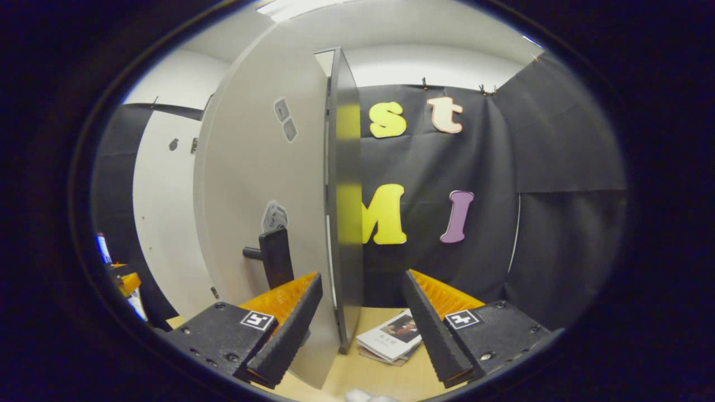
From the surface at (300,254) to the surface at (435,251) it is 0.737 m.
A straight line from the surface at (270,181) to the surface at (281,313) would be 0.135 m long.
Seen from the camera, the surface at (300,254) lies at a depth of 0.217 m.
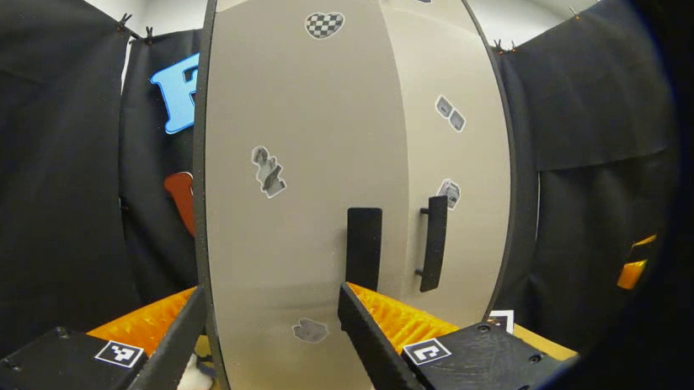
From the surface at (159,355) to the surface at (397,347) it is 0.088 m.
A straight line from the surface at (119,295) to the surface at (173,83) would be 0.902 m long.
Seen from the camera, the surface at (119,295) lies at a depth of 0.621 m.
